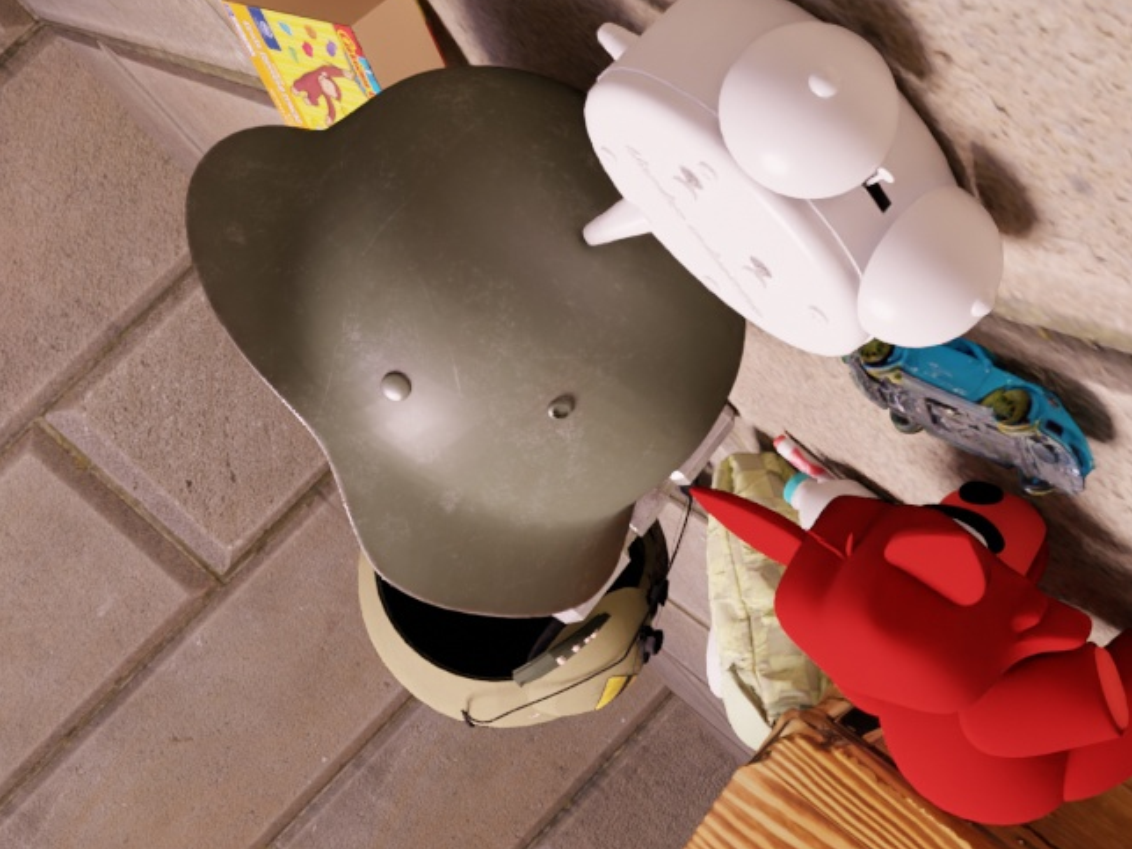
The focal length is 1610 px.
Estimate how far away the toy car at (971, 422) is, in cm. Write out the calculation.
Edge pixels: (846, 358), (1091, 473)
Real size ≈ 10.0 cm
Size in pixels = √((1091 - 846)² + (473 - 358)²) = 271 px
Distance = focal length · real size / size in pixels = 1610 · 10.0 / 271 = 59.4 cm
